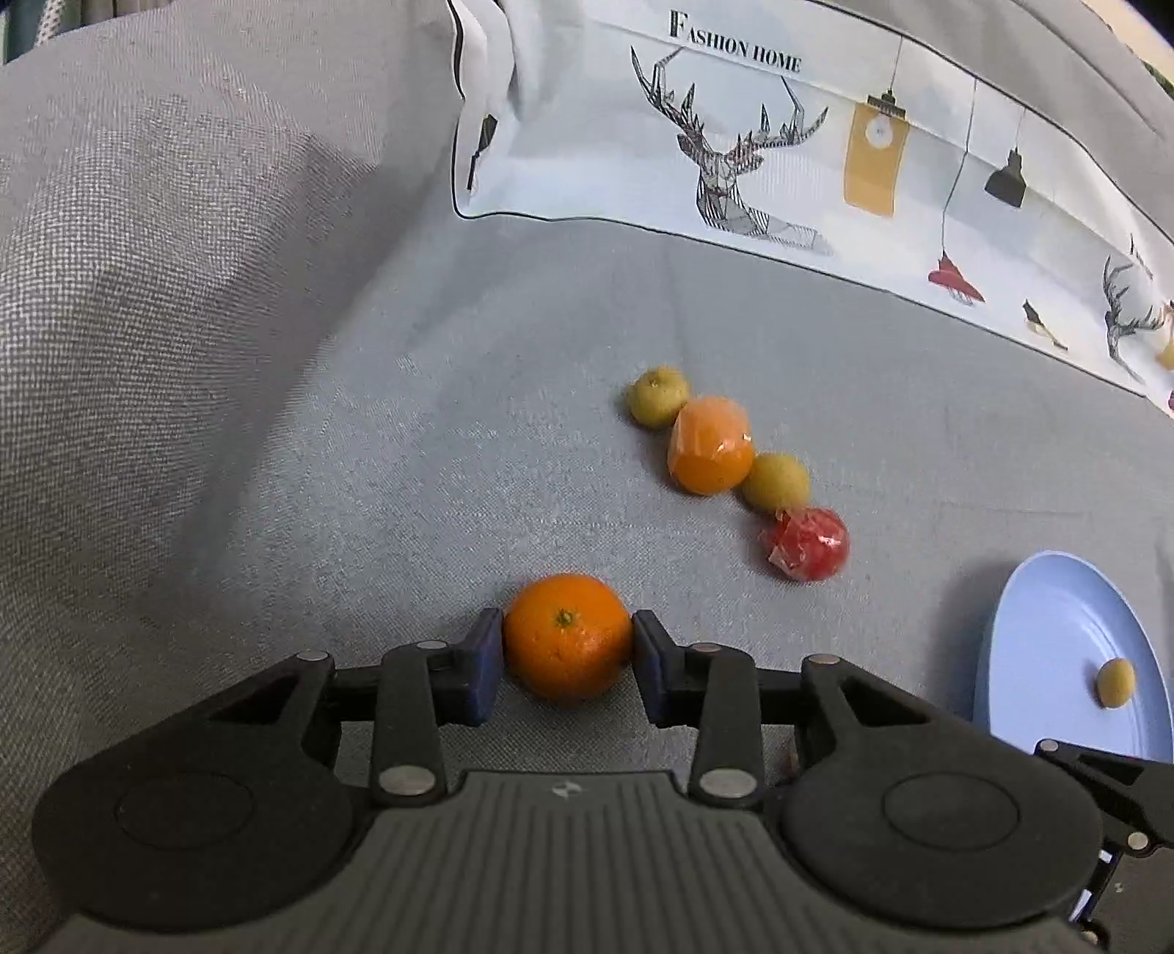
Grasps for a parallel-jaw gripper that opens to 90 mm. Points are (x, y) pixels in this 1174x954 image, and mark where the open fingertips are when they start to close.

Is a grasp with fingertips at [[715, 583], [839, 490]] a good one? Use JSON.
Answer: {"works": true}

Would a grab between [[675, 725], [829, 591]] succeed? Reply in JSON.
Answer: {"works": false, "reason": "finger_hits_object"}

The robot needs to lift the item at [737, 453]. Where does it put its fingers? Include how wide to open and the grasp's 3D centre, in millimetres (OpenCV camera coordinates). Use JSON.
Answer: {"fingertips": [[745, 600], [778, 447]], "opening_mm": 82, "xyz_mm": [77, 10, 212]}

